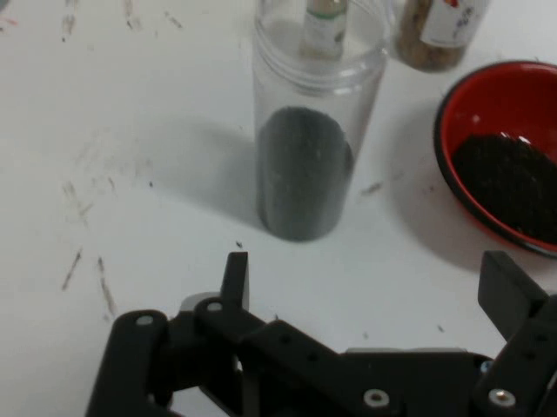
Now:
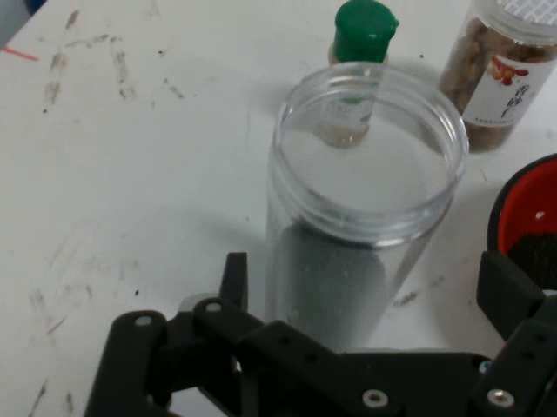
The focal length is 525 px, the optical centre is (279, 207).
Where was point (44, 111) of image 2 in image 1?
[63, 39]
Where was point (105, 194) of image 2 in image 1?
[119, 107]
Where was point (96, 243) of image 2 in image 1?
[114, 146]
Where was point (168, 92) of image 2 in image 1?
[168, 23]
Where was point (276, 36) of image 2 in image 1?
out of view
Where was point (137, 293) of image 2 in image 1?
[151, 184]
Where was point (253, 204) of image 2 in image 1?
[245, 116]
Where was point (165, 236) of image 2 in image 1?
[172, 141]
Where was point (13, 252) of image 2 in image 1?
[45, 153]
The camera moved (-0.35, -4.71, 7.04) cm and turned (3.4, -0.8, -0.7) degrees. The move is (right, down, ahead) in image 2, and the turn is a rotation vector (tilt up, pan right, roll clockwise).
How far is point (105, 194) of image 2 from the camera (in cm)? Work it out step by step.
In image 1: (119, 107)
Lens distortion: small
Corrected for the turn = (119, 107) rotated by (-3.4, 0.8, 0.7) degrees = (129, 137)
Parallax in y = 137 - 194 = -57 px
Pixels from centre = 137 - 207 = -70 px
Depth = (focal length · move down - pixels from centre · move ahead) / parallax = (525 · (-4.71) - (-70) · 7.04) / (-57) = (-2472.75 - (-492.8)) / (-57) = -1979.95 / (-57) = 34.7 cm
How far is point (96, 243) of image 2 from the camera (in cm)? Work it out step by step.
In image 1: (114, 146)
Lens distortion: small
Corrected for the turn = (114, 146) rotated by (-3.4, 0.8, 0.7) degrees = (123, 176)
Parallax in y = 176 - 243 = -67 px
Pixels from centre = 176 - 207 = -31 px
Depth = (focal length · move down - pixels from centre · move ahead) / parallax = (525 · (-4.71) - (-31) · 7.04) / (-67) = (-2472.75 - (-218.24)) / (-67) = -2254.51 / (-67) = 33.6 cm
